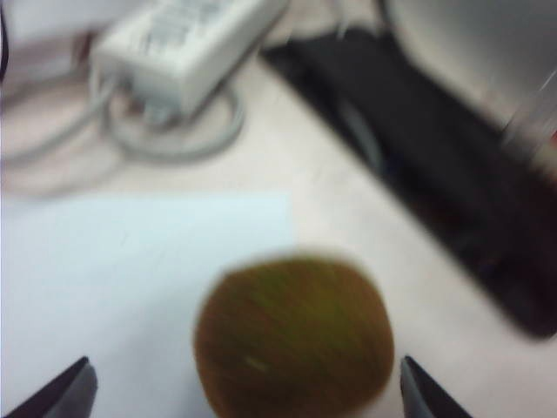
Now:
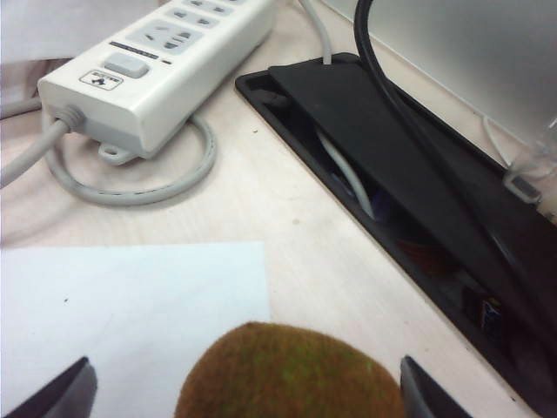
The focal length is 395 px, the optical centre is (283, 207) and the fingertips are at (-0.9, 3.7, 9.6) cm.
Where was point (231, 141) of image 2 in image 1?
[256, 106]
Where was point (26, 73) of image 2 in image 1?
[72, 46]
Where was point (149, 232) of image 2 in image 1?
[189, 184]
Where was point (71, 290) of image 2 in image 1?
[128, 231]
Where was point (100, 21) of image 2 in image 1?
out of view
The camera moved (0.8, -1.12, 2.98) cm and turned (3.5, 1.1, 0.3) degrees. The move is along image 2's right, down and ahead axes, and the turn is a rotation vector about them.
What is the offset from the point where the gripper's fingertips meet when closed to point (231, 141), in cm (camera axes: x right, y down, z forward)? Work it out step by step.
Match in image 1: (256, 106)
Lens distortion: small, but the shift is too small to rely on once the turn is undone
Depth by eye ≈ 24.4 cm
Right of the camera = (x - centre x) × depth / focal length = (231 - 283) × 24.4 / 395 = -3.2 cm
Down from the camera = (y - centre y) × depth / focal length = (141 - 207) × 24.4 / 395 = -4.1 cm
Offset = (right, down, depth) - fingertips = (-3.2, -4.1, 24.4) - (-0.9, 3.7, 9.6) = (-2.3, -7.8, 14.8) cm
Is that point where the fingertips would close? no
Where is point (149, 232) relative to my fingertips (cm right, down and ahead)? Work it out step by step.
Match in image 1: (189, 184)
Lens distortion: small
Corrected for the turn = (189, 184) rotated by (-3.5, -1.1, -0.3) degrees = (181, 209)
Parallax in x = 181 - 149 = 32 px
Pixels from centre = 181 - 283 = -102 px
Depth = (focal length × move right - pixels from centre × move ahead) / parallax = (395 × 0.8 - (-102) × 2.98) / 32 = (316 - (-303.96)) / 32 = 619.96 / 32 = 19.4 cm
Right of the camera = (x - centre x) × depth / focal length = (149 - 283) × 19.4 / 395 = -6.6 cm
Down from the camera = (y - centre y) × depth / focal length = (232 - 207) × 19.4 / 395 = 1.2 cm
Offset = (right, down, depth) - fingertips = (-6.6, 1.2, 19.4) - (-0.9, 3.7, 9.6) = (-5.7, -2.5, 9.8) cm
Is that point where the fingertips would close? no
